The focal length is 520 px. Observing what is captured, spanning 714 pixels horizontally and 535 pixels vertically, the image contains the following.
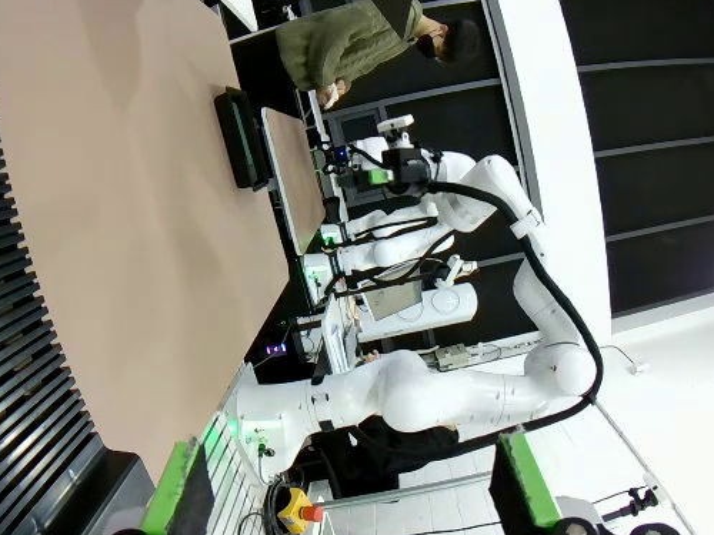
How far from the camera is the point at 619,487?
9.691ft

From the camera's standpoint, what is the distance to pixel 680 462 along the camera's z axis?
9.612ft

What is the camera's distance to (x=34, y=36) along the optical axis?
1.081 ft

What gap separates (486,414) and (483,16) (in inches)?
177.39

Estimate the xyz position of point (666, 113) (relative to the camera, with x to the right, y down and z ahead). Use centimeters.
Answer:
(315.4, -163.3, 449.9)

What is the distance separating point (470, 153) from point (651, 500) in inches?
176.28

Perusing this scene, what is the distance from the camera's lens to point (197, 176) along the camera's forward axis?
682mm

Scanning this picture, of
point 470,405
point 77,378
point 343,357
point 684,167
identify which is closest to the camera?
point 77,378

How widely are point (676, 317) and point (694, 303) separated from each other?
30.9 centimetres

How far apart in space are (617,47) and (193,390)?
5.242 m

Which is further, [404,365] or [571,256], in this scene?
[571,256]

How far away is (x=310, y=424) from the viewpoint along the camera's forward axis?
38.94 inches

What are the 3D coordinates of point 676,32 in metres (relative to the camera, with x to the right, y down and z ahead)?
(3.287, -2.507, 4.265)

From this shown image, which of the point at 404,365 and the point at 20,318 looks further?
the point at 404,365

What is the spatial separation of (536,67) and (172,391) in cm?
468.7

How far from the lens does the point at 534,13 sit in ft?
13.757

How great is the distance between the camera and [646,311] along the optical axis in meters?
4.987

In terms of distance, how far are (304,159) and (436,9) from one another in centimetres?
276.4

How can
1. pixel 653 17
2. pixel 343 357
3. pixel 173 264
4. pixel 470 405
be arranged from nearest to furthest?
1. pixel 173 264
2. pixel 470 405
3. pixel 343 357
4. pixel 653 17

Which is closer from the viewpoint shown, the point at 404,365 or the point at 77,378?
the point at 77,378

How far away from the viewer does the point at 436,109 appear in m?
4.716

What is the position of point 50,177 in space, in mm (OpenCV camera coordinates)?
(-228, -71, 336)

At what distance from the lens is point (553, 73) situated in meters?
4.326
